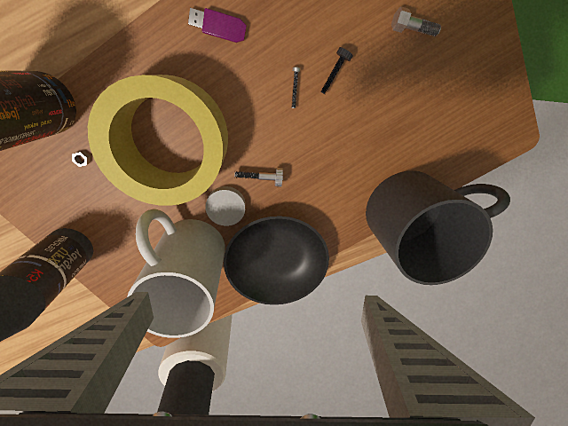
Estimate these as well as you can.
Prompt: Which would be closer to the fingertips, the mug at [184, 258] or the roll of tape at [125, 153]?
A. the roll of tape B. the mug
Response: B

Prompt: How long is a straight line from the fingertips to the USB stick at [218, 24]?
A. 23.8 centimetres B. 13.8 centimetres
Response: A

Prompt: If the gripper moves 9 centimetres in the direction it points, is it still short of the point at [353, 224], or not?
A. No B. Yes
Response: B

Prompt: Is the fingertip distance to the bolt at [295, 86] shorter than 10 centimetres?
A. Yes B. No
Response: B

